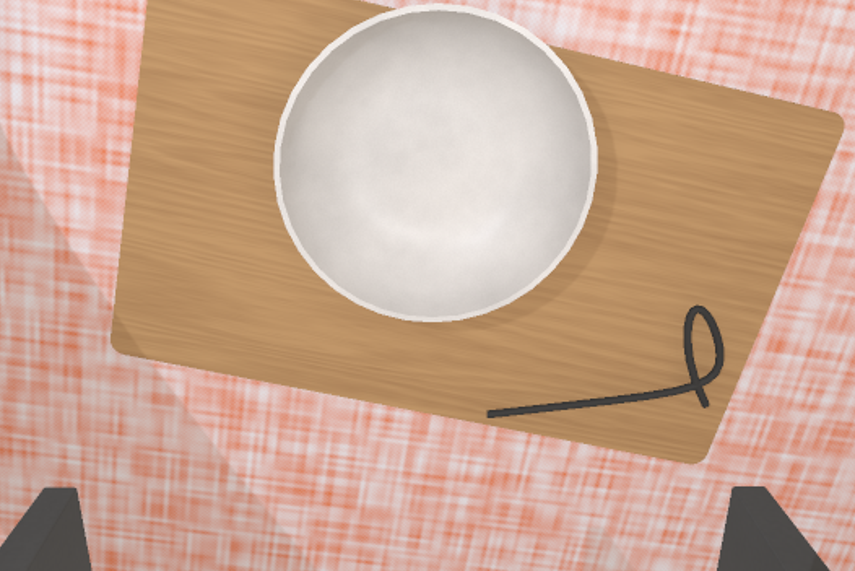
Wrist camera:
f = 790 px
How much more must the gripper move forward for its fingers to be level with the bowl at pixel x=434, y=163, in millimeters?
Around 312 millimeters.
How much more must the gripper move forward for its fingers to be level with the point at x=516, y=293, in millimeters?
Around 277 millimeters.
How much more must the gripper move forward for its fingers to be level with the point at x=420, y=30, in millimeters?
Around 296 millimeters.
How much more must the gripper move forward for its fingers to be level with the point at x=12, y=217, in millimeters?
Around 315 millimeters.
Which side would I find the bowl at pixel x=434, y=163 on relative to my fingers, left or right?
Right.
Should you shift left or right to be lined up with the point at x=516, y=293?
Right.
